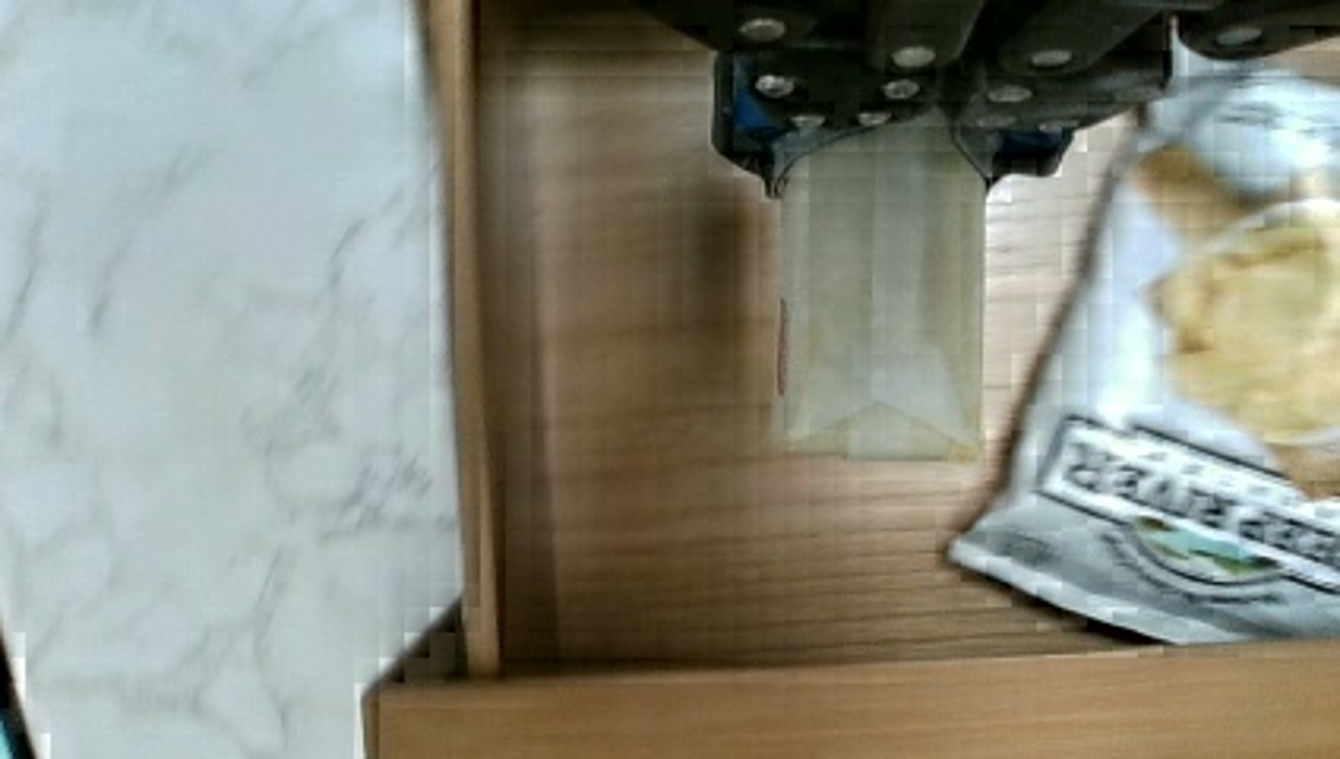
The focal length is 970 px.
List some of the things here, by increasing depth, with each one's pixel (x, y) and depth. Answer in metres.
1. chip bag: [1174, 475]; 0.292 m
2. wooden drawer: [649, 573]; 0.337 m

